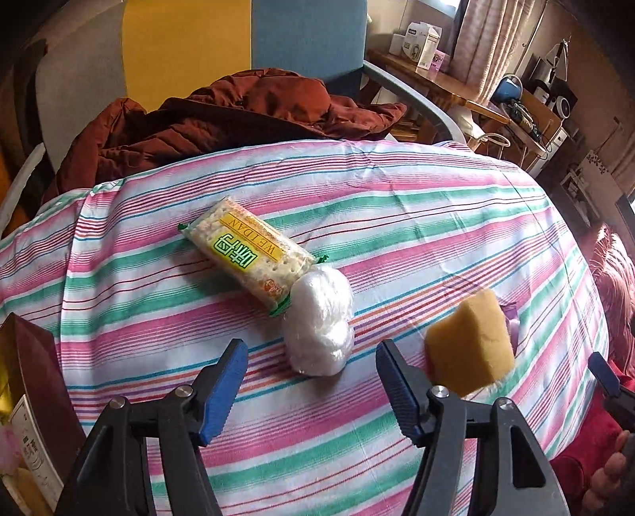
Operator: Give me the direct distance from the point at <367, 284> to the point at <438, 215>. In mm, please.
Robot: 133 mm
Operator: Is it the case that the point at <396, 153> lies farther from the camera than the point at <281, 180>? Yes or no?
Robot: yes
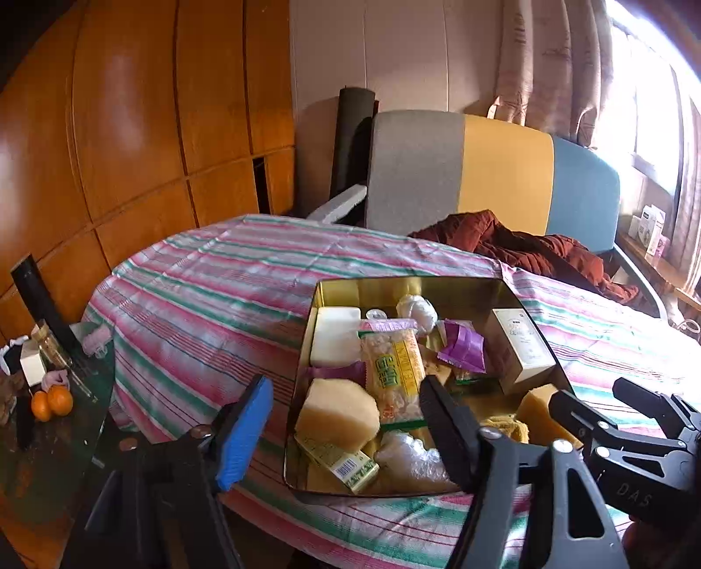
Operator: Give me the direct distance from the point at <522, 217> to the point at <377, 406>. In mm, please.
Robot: 984 mm
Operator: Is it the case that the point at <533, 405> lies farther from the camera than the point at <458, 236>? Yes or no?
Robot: no
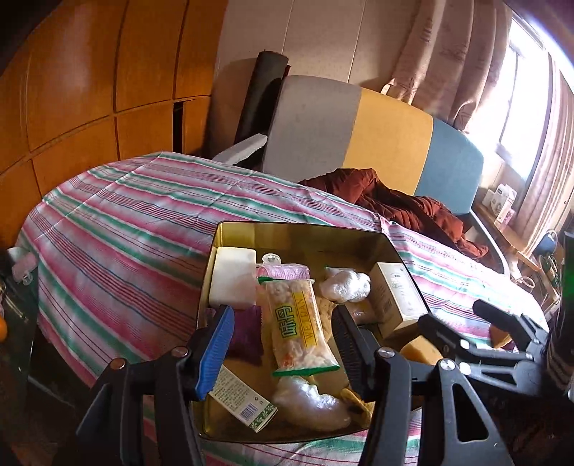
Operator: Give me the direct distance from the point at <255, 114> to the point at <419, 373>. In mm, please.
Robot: 1181 mm
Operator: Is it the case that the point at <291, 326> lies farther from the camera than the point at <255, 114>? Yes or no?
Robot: no
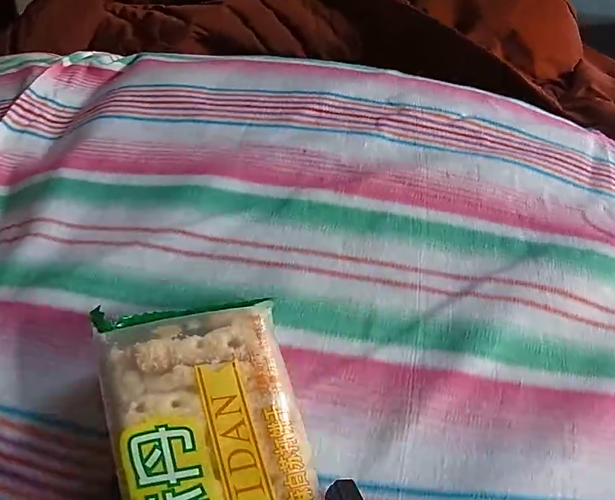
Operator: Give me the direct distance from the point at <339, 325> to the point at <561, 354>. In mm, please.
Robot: 82 mm
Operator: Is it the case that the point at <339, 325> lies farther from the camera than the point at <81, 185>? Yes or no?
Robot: no
